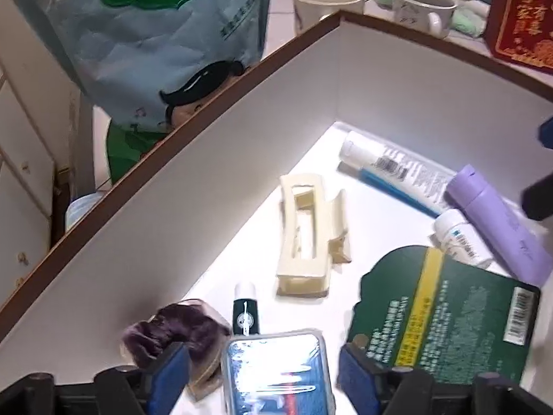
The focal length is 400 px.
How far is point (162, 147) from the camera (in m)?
0.187
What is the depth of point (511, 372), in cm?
18.9
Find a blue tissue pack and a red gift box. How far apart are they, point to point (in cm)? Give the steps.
Blue tissue pack: pixel (278, 397), depth ≈ 19.5 cm
Red gift box: pixel (537, 1), depth ≈ 33.7 cm
Difference across the image ≈ 51.9 cm
Depth difference = 33.7 − 19.5 = 14.2 cm
Straight-line distance = √(difference across the image² + depth difference²) = √(51.9² + 14.2²) = 53.8 cm
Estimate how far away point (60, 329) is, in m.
0.177
